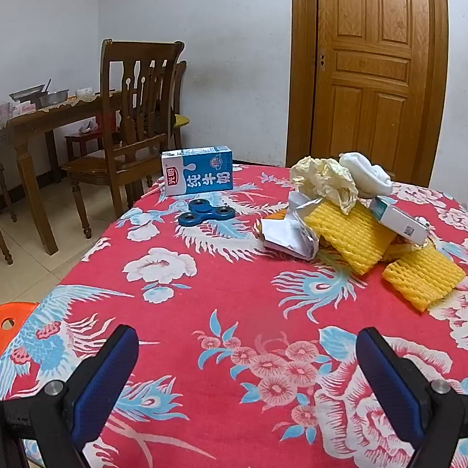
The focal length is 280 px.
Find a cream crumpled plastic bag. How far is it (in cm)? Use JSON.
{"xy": [325, 178], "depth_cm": 26.3}
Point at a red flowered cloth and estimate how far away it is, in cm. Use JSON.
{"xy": [207, 313], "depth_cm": 22.1}
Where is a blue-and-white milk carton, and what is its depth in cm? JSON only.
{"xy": [198, 171], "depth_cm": 41.2}
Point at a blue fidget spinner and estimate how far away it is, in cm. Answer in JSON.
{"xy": [207, 213], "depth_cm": 34.9}
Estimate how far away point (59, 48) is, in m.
1.662
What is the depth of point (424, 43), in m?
1.163
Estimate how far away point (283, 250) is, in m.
0.275
